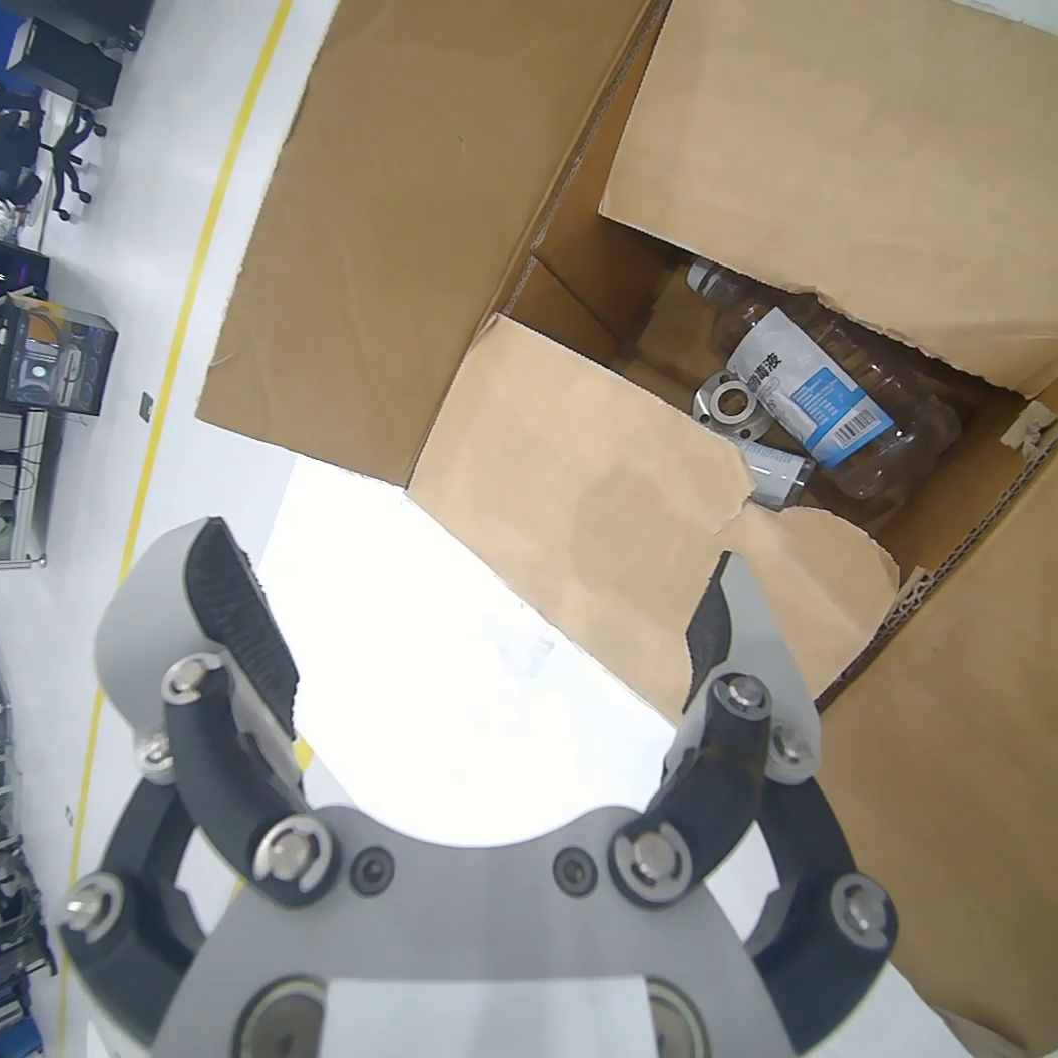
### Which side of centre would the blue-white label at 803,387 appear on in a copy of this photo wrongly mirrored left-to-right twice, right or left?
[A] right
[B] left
A

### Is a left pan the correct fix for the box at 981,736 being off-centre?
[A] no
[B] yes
A

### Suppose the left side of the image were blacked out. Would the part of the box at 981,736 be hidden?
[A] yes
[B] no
B

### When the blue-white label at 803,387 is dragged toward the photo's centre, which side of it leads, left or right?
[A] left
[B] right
A

